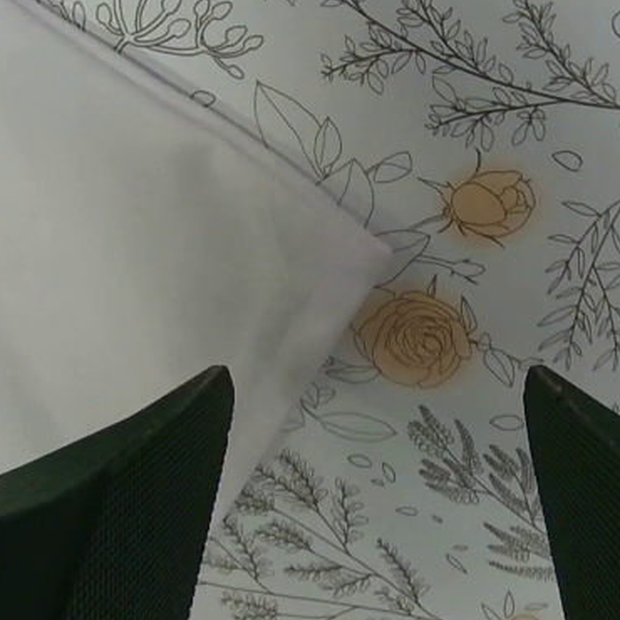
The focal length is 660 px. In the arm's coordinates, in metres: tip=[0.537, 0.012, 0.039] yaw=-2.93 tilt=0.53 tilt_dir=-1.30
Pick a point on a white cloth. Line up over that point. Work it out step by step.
White cloth: pixel (71, 242)
Spot straight below the gripper: (380, 341)
Error right in the picture ≈ -0.078 m
Error up in the picture ≈ 0.026 m
Picture right, in the arm's axes = (cos(yaw), sin(yaw)) = (cos(-2.93), sin(-2.93)) = (-0.978, -0.210)
Picture up, in the arm's axes = (-sin(yaw), cos(yaw)) = (0.210, -0.978)
Move = error right × picture right + error up × picture up = -0.078 × (-0.978, -0.210) + 0.026 × (0.210, -0.978) = (0.082, -0.009) m
New position = tip + move = (0.537, 0.012) + (0.082, -0.009) = (0.619, 0.003) m
Length of the move = √(0.082² + (-0.009)²) = 0.082 m
Already lined up (within 0.02 m)? 0.082 ≥ 0.02, so no
